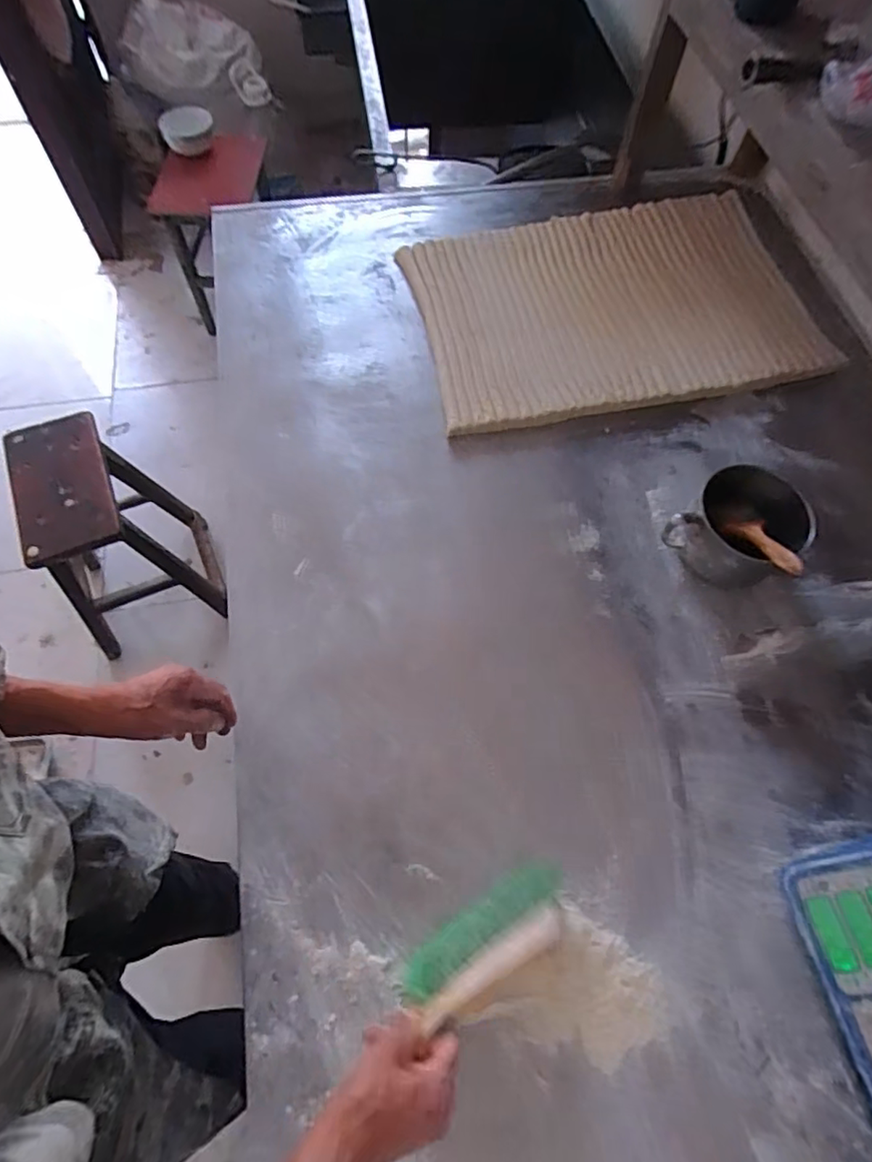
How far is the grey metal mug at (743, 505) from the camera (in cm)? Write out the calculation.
Opposite edges: (696, 575), (789, 483)
Actual size ≈ 16.9 cm
Size in pixels = √((789 - 696)² + (575 - 483)²) = 131 px
Focal length ≈ 580 px
Distance from the camera = focal length · actual size / size in pixels = 580 · 16.9 / 131 = 74.8 cm
